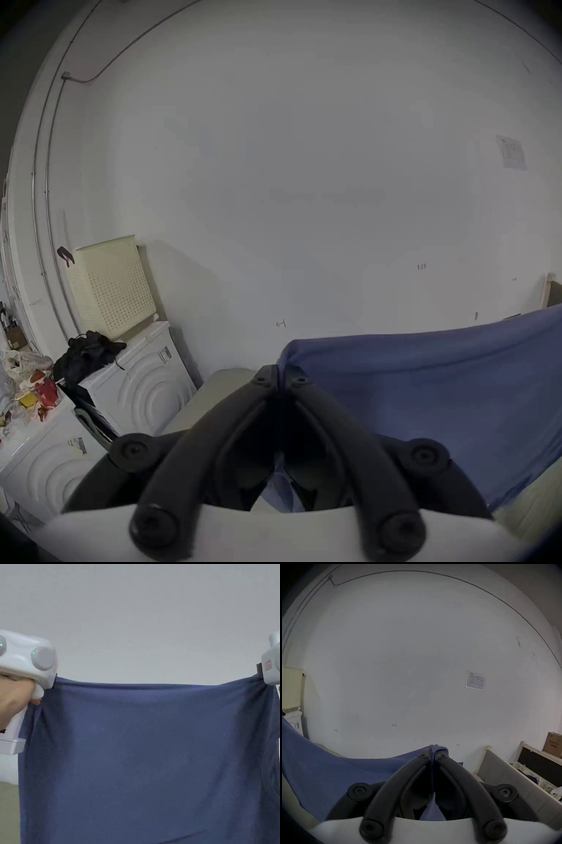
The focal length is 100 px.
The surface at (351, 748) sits 84 cm from the camera.
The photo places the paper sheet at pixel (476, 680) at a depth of 86 cm.
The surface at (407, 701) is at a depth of 84 cm.
